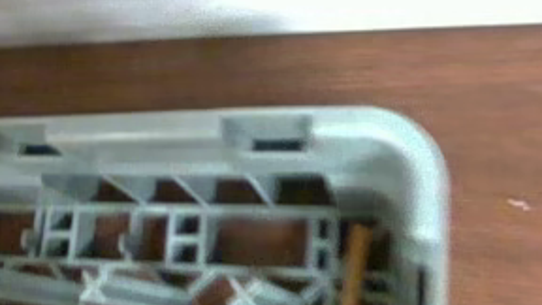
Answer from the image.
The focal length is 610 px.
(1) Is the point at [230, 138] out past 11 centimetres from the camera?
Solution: Yes
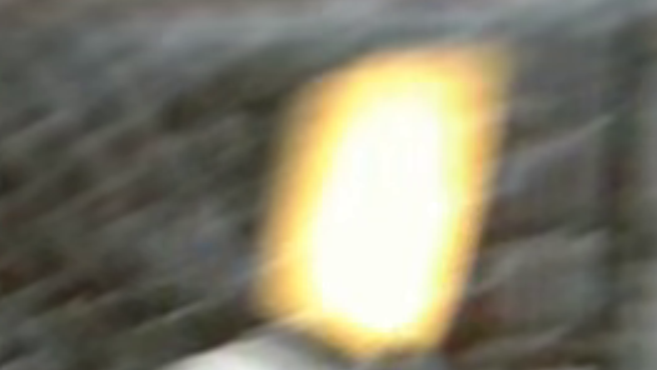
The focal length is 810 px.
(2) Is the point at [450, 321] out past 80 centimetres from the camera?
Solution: No
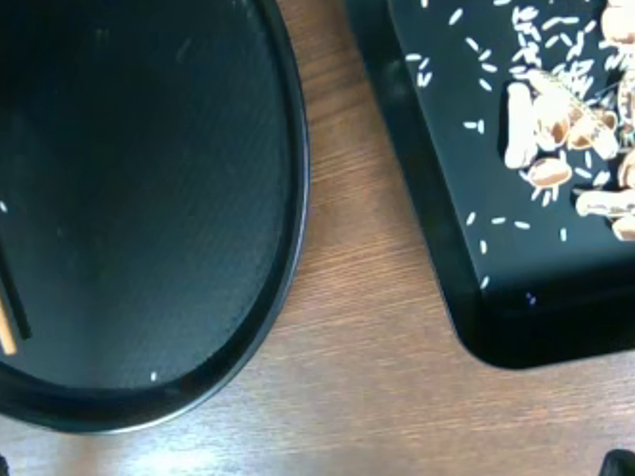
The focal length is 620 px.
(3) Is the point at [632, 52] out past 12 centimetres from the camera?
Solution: Yes
